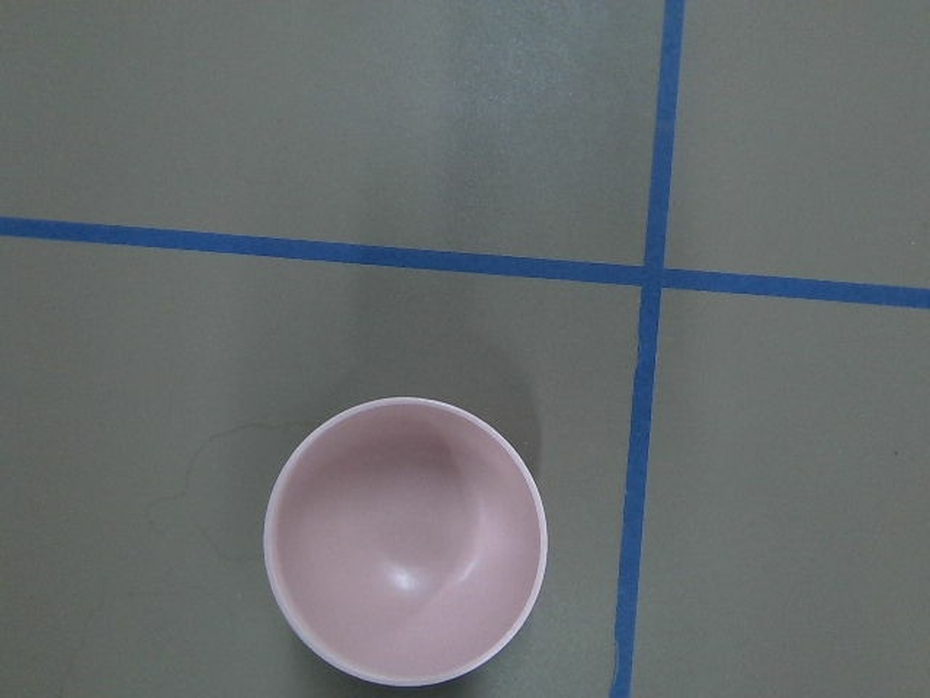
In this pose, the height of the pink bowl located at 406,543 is 2.4 inches.
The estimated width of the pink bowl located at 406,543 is 4.8 inches.
